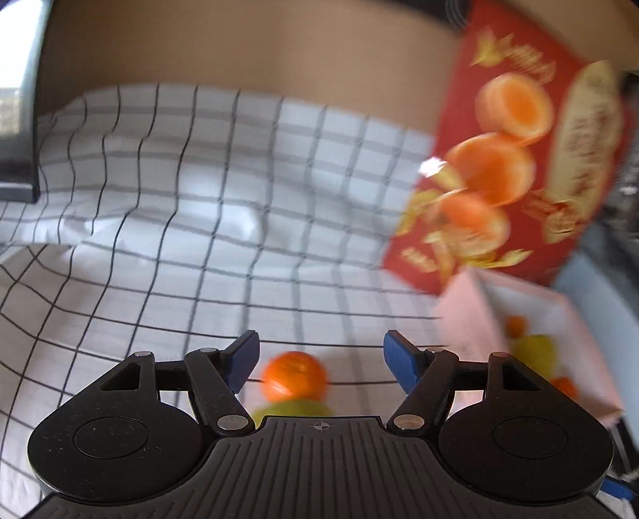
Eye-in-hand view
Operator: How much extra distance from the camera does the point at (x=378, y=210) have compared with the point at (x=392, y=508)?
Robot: About 335 mm further away.
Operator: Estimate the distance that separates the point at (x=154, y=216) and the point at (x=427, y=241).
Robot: ~292 mm
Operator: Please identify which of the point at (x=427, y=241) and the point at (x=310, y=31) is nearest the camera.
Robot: Should be the point at (x=310, y=31).
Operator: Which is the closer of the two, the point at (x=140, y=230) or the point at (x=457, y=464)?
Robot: The point at (x=457, y=464), by the look of it.
